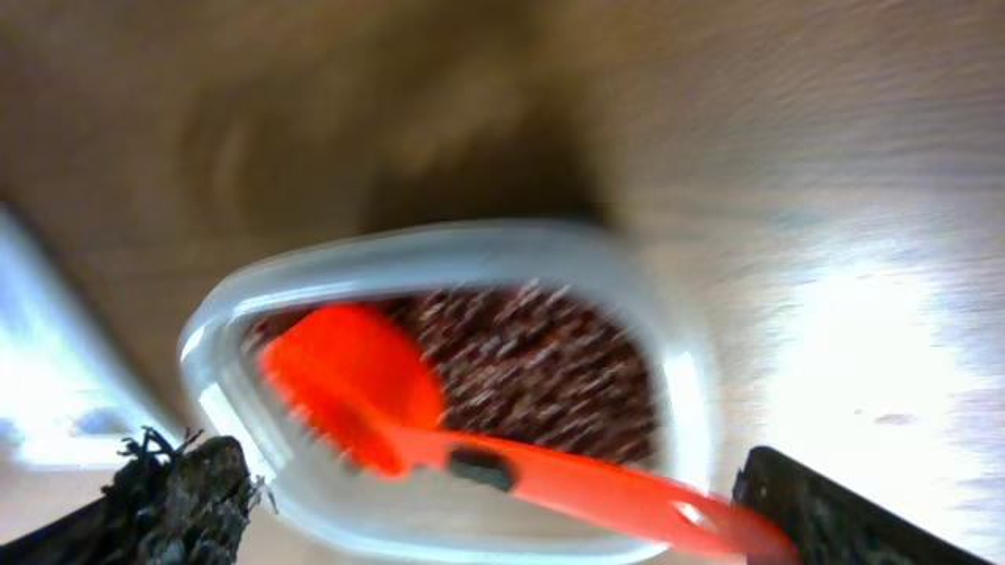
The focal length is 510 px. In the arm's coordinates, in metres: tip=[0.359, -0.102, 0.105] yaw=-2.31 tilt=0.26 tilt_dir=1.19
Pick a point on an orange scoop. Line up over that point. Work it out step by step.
Orange scoop: at (347, 371)
Spot straight below the gripper: (573, 228)
Error right in the picture ≈ -0.056 m
Error up in the picture ≈ -0.021 m
Picture right, in the arm's axes = (cos(yaw), sin(yaw)) = (cos(-2.31), sin(-2.31)) = (-0.674, -0.739)
Picture up, in the arm's axes = (-sin(yaw), cos(yaw)) = (0.739, -0.674)
Move = error right × picture right + error up × picture up = -0.056 × (-0.674, -0.739) + (-0.021) × (0.739, -0.674) = (0.022, 0.056) m
Goal = tip + move = (0.359, -0.102) + (0.022, 0.056) = (0.381, -0.046) m
Distance to move = √(0.022² + 0.056²) = 0.060 m
Lined up already (within 0.02 m)? 0.060 ≥ 0.02, so no
